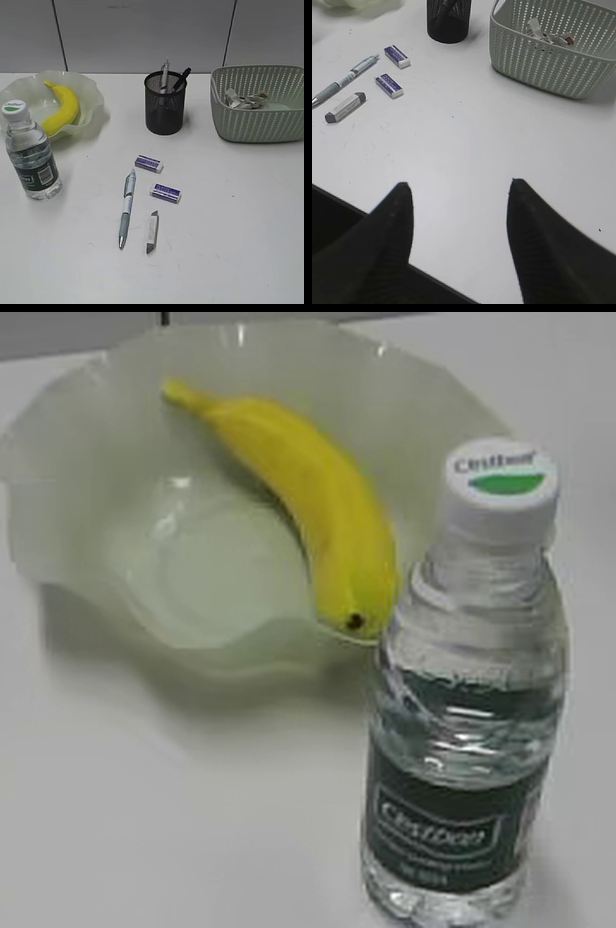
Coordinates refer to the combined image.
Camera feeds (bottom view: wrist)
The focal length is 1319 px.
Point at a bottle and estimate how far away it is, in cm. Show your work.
Pixel: (461, 705)
Endpoints: (374, 674), (564, 696)
Apparent size = √((564 − 374)² + (696 − 674)²) = 191 px
True size ≈ 5.6 cm
Distance = focal length × true size / apparent size = 1319 × 5.6 / 191 = 38.7 cm
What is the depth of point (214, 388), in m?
0.586
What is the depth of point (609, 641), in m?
0.555
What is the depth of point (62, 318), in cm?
65.5
